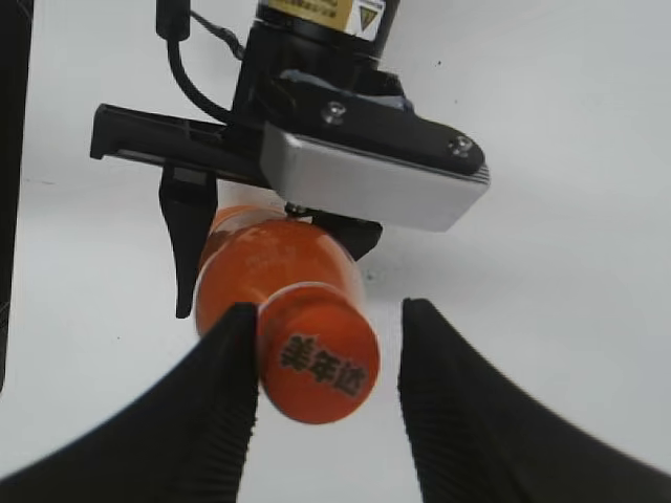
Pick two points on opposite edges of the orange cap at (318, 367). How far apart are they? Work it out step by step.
Physical size ~ 3.3 cm
Opposite edges: (315, 285), (321, 423)
Apparent size = sqrt((321 - 315)**2 + (423 - 285)**2) = 138 px
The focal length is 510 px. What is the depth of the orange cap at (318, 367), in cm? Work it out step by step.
Distance = focal length * physical size / apparent size = 510 * 3.3 / 138 = 12.2 cm
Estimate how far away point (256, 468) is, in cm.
37.4
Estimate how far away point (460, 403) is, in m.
0.078
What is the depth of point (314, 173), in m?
0.150
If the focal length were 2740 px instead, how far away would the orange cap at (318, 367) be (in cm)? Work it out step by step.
Distance = focal length * physical size / apparent size = 2740 * 3.3 / 138 = 65.5 cm
